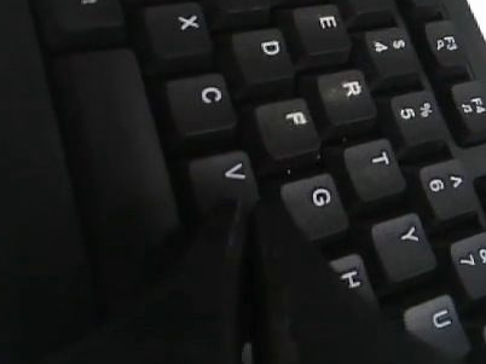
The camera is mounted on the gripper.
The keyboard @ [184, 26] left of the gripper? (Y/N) Y
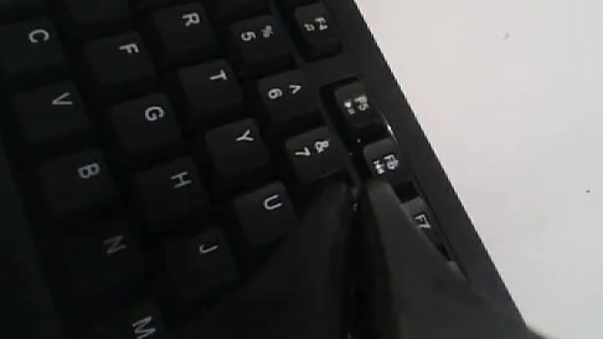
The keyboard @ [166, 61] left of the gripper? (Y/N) Y
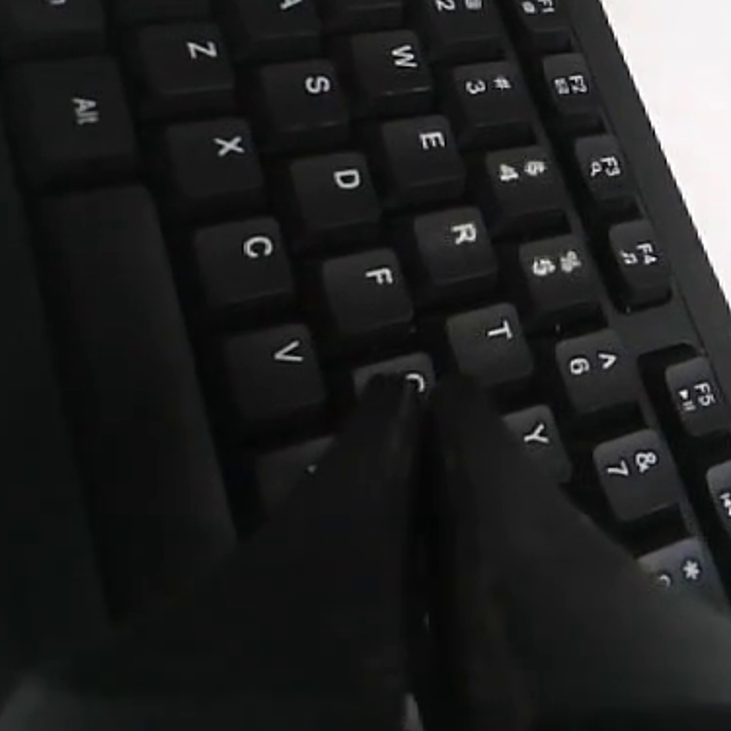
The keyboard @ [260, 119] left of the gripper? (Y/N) Y
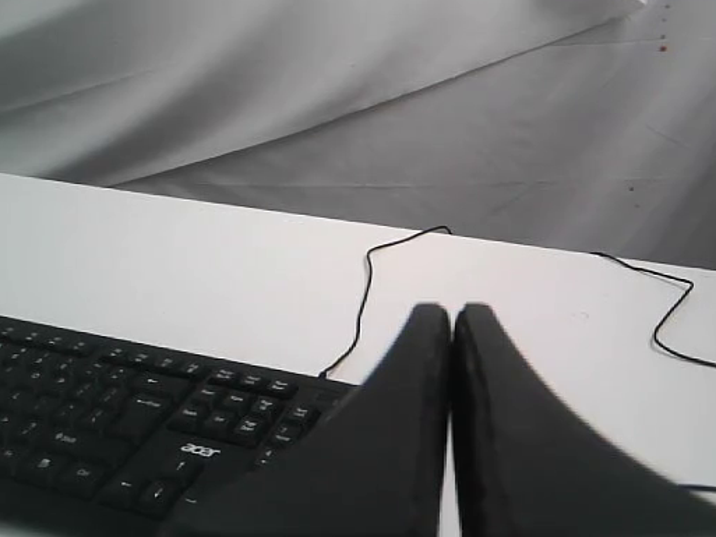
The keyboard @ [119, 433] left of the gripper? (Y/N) Y
